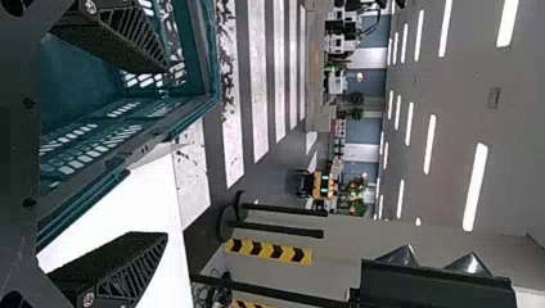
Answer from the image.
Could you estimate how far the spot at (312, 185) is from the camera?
581.8cm

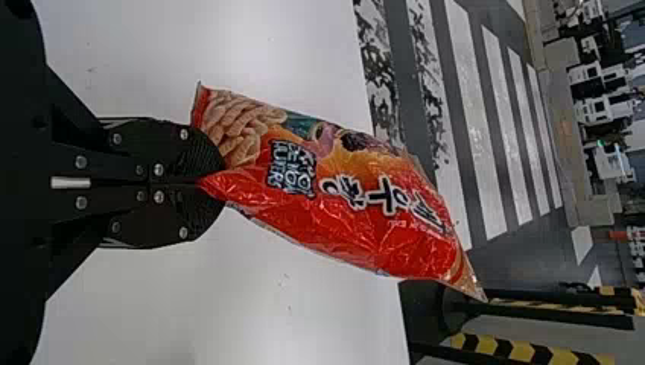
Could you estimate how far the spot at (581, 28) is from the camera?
645.8cm

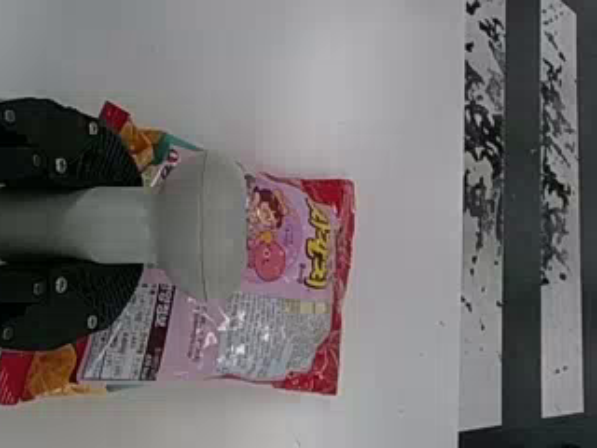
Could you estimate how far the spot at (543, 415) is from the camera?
197.6cm

